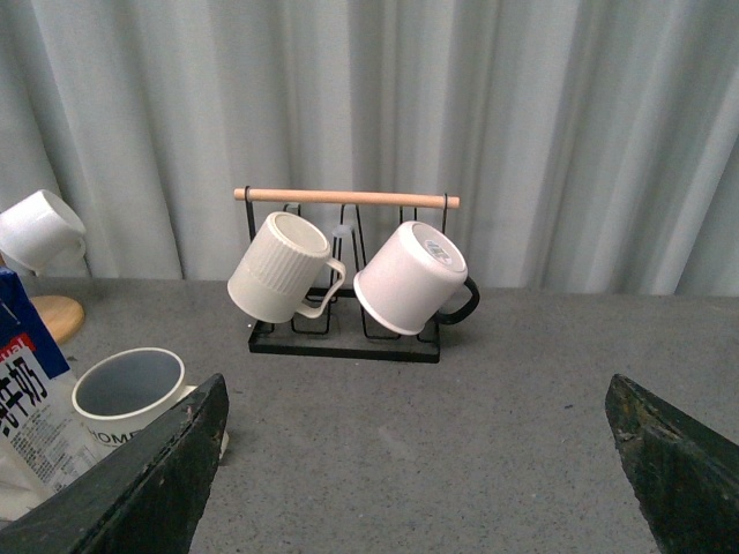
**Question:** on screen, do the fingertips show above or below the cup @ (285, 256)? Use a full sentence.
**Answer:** The fingertips appear below the cup @ (285, 256) in the 2D image.

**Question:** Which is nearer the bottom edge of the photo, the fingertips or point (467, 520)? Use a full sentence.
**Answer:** Point (467, 520) is closer to the bottom edge than the fingertips.

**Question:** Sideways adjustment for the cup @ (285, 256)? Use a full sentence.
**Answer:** The lateral move that lines the hand up with the cup @ (285, 256) is 0.093 meters to the left.

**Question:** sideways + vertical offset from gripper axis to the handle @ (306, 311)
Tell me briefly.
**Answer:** It's 0.081 meters to the left and 0.219 meters down.

